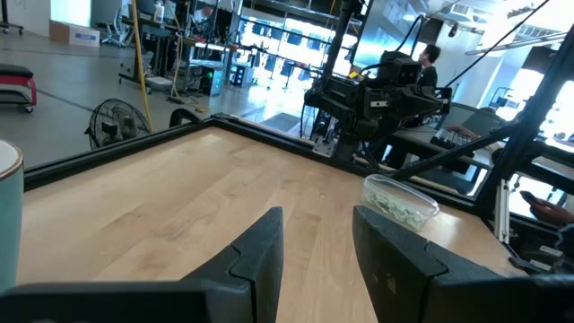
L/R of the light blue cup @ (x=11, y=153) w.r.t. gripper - Left.
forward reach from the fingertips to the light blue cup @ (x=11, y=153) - 9.9 cm.
